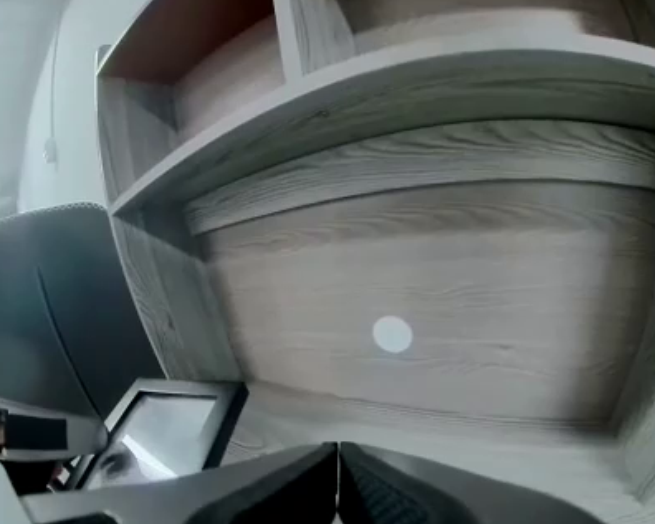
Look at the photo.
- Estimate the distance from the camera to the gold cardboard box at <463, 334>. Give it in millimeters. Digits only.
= no gold cardboard box in this image
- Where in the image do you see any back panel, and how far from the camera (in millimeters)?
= <467, 280>, 237mm
